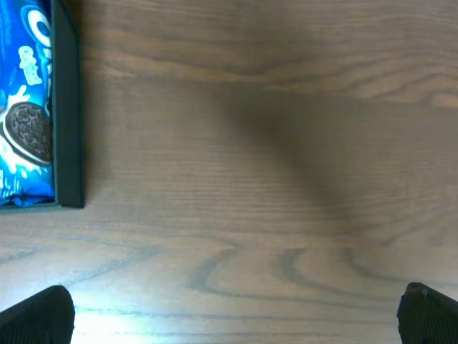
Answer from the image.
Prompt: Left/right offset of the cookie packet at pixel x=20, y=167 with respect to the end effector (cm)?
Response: 14.9 cm left.

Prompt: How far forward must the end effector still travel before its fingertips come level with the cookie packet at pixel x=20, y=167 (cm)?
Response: ~14.4 cm.

